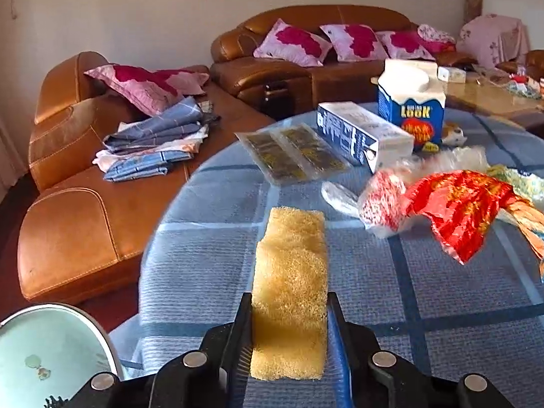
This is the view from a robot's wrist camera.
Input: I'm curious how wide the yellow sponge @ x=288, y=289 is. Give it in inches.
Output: approx. 1.1 inches
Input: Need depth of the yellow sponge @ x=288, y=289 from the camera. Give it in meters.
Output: approx. 0.114 meters
